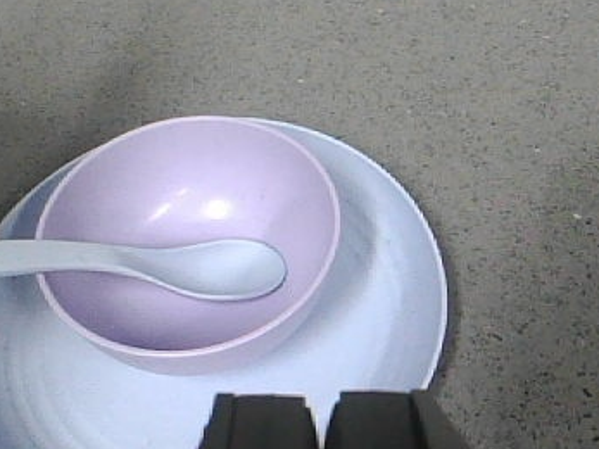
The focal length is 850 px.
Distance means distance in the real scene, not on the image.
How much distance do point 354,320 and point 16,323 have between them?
0.524 ft

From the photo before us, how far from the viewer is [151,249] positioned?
1.301 ft

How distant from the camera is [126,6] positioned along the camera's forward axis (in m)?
0.578

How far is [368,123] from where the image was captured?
493mm

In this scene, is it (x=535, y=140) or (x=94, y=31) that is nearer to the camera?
(x=535, y=140)

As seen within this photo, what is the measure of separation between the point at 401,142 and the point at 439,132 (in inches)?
0.92

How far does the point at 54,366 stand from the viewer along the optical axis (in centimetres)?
39.8

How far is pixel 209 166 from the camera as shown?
0.425 meters

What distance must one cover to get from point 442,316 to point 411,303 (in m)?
0.021

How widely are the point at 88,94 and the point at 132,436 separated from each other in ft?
0.774

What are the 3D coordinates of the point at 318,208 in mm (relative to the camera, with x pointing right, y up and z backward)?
(9, 8, -392)

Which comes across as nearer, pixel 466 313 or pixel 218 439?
pixel 218 439

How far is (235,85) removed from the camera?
0.521m

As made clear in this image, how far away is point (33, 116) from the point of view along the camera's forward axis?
51.6 cm

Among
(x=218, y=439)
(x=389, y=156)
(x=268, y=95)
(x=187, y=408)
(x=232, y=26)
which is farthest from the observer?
(x=232, y=26)

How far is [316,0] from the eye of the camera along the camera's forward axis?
0.568 meters

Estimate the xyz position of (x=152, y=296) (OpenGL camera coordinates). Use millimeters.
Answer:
(-70, -34, -412)

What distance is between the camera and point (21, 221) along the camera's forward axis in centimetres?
43.0

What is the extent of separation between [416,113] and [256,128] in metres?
0.124

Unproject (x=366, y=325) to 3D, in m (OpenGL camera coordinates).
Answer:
(0.032, -0.047, -0.400)

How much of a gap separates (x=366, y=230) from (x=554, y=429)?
0.128 m

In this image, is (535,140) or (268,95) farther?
(268,95)

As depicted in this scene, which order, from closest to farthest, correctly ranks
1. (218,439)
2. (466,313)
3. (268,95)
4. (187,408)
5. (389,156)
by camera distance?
(218,439), (187,408), (466,313), (389,156), (268,95)
